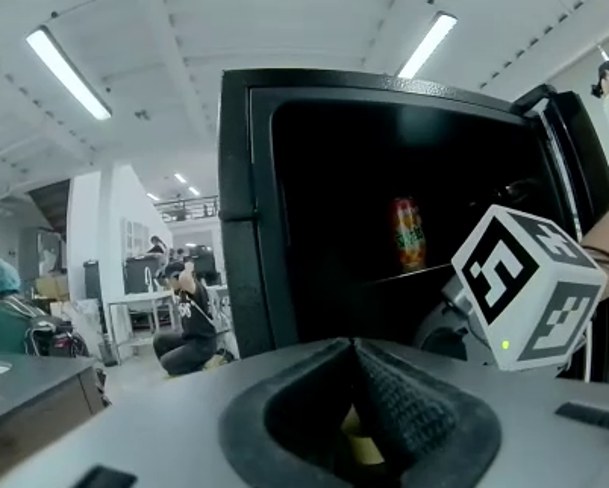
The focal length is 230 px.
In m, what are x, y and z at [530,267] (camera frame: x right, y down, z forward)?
(0.123, 0.015, 0.088)

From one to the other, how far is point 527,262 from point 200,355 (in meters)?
2.401

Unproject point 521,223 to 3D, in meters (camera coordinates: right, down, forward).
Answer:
(0.136, -0.012, 0.104)

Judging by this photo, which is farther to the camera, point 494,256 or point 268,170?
point 268,170

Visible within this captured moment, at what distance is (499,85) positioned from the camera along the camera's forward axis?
2238 mm

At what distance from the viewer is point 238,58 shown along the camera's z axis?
2299 mm

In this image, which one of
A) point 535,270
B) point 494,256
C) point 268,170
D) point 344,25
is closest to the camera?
point 535,270

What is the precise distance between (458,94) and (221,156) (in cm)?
27.3

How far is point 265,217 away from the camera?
16.9 cm

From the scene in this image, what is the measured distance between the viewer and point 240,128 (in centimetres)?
17.5

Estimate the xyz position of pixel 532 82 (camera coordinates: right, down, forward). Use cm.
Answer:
(300.6, -225.3, 171.6)

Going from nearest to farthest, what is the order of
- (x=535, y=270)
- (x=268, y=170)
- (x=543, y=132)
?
(x=535, y=270), (x=268, y=170), (x=543, y=132)

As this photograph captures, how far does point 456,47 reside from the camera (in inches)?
76.96

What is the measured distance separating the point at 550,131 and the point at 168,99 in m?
3.853

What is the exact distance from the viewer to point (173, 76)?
2258 mm

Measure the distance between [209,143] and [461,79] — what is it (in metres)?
4.361

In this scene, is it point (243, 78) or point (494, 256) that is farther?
point (243, 78)

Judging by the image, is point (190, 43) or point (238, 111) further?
point (190, 43)

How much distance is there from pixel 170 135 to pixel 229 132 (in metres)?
4.362

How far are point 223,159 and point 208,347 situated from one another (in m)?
2.266

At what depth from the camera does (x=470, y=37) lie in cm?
173.2

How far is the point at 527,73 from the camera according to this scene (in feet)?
5.651

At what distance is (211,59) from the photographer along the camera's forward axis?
2263 mm
